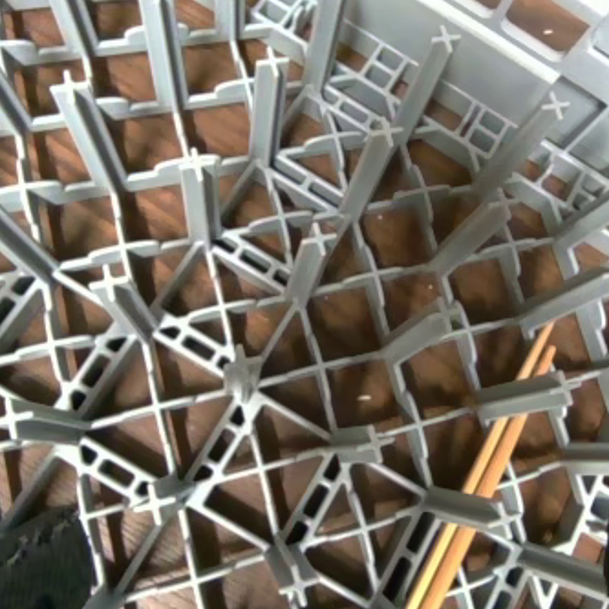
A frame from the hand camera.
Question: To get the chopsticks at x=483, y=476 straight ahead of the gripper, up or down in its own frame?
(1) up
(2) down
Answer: 2

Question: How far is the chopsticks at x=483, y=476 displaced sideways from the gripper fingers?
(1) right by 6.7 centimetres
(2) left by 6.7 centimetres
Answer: 1

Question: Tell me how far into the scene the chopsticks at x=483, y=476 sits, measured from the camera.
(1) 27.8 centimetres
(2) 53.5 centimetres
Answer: 1

